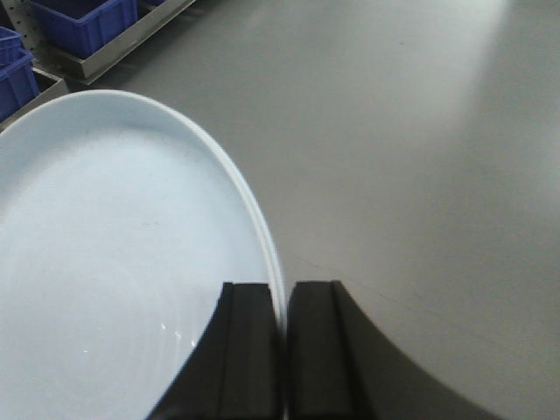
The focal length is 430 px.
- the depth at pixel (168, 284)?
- 0.158 m
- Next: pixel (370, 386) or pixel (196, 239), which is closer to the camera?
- pixel (370, 386)
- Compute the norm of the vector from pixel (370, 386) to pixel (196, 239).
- 0.099 m
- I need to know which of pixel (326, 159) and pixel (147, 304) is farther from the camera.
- pixel (326, 159)
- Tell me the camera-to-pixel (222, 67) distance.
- 2.101 m
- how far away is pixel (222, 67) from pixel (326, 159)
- 0.955 m
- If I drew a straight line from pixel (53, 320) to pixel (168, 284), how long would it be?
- 0.050 m
